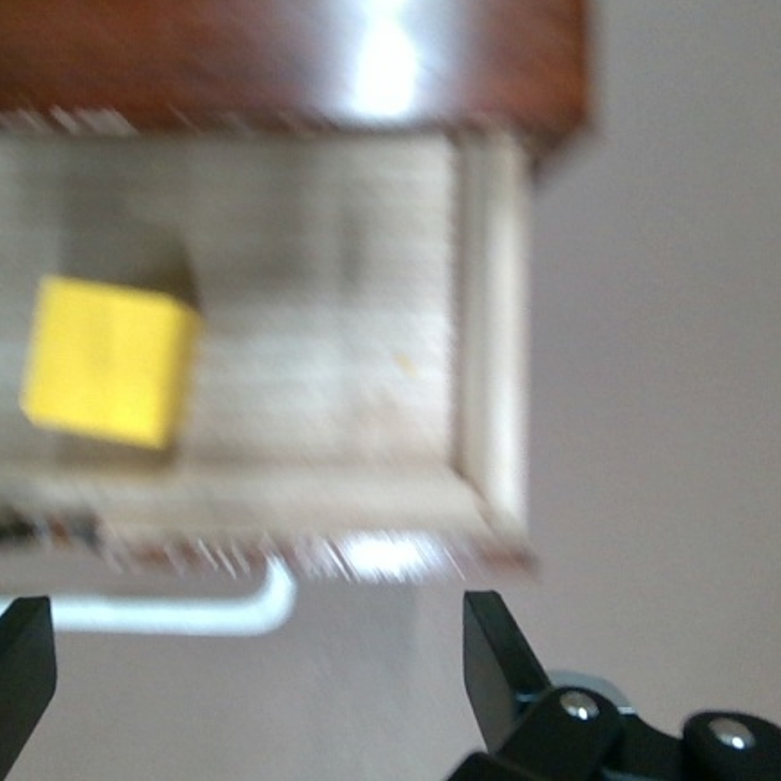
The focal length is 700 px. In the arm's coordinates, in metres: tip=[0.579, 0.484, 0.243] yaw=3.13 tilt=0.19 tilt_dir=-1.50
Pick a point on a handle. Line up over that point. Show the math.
Handle: pixel (202, 623)
Going straight down, the gripper lands at: (273, 550)
Error right in the image ≈ -0.029 m
Error up in the image ≈ -0.035 m
Image right, in the arm's axes = (cos(yaw), sin(yaw)) = (cos(3.13), sin(3.13)) = (-1.000, 0.012)
Image up, in the arm's axes = (-sin(yaw), cos(yaw)) = (-0.012, -1.000)
Move = error right × image right + error up × image up = -0.029 × (-1.000, 0.012) + (-0.035) × (-0.012, -1.000) = (0.029, 0.035) m
Target = tip + move = (0.579, 0.484) + (0.029, 0.035) = (0.608, 0.519) m
Distance to move = √(0.029² + 0.035²) = 0.045 m
Lined up before moving (within 0.02 m)? 0.045 ≥ 0.02, so no
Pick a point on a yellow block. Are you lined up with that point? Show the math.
Yellow block: pixel (110, 353)
Going straight down, the gripper lands at: (273, 550)
Error right in the image ≈ -0.056 m
Error up in the image ≈ 0.065 m
Image right, in the arm's axes = (cos(yaw), sin(yaw)) = (cos(3.13), sin(3.13)) = (-1.000, 0.012)
Image up, in the arm's axes = (-sin(yaw), cos(yaw)) = (-0.012, -1.000)
Move = error right × image right + error up × image up = -0.056 × (-1.000, 0.012) + 0.065 × (-0.012, -1.000) = (0.055, -0.066) m
Target = tip + move = (0.579, 0.484) + (0.055, -0.066) = (0.634, 0.418) m
Distance to move = √(0.055² + (-0.066)²) = 0.086 m
Lined up (within 0.02 m)? 0.086 ≥ 0.02, so no
